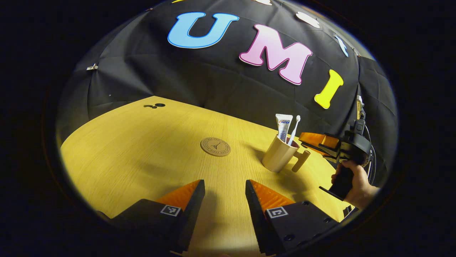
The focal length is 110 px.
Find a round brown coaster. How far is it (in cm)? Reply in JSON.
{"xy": [215, 146], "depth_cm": 32.7}
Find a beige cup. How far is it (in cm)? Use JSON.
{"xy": [277, 157], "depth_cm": 27.7}
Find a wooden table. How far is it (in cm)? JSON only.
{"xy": [142, 153], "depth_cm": 20.1}
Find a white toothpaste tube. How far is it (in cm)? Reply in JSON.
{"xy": [284, 125], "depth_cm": 29.3}
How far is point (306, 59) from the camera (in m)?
0.380
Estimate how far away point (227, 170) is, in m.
0.254
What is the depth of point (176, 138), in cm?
30.3
